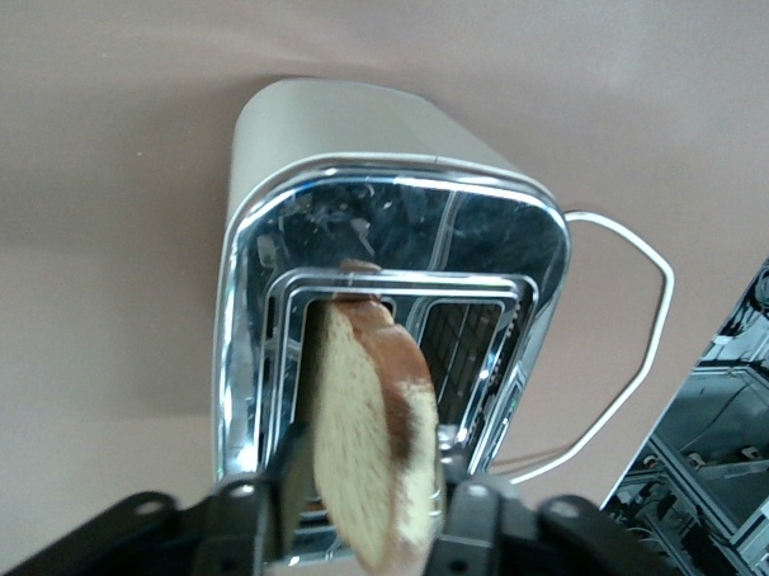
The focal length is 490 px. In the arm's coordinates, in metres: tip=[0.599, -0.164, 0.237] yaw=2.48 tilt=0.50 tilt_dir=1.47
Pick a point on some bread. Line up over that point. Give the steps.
Bread: at (373, 418)
Going straight down, the gripper lands at: (377, 452)
Gap right in the image ≈ -0.001 m
Gap up in the image ≈ 0.019 m
Image right, in the arm's axes = (cos(yaw), sin(yaw)) = (cos(2.48), sin(2.48)) = (-0.789, 0.614)
Image up, in the arm's axes = (-sin(yaw), cos(yaw)) = (-0.614, -0.789)
Move = gap right · image right + gap up · image up = -0.001 · (-0.789, 0.614) + 0.019 · (-0.614, -0.789) = (-0.011, -0.016) m
Target = tip + move = (0.599, -0.164) + (-0.011, -0.016) = (0.588, -0.180) m
Distance to move = √((-0.011)² + (-0.016)²) = 0.019 m
Lined up to begin with (within 0.02 m)? 0.019 < 0.02, so yes
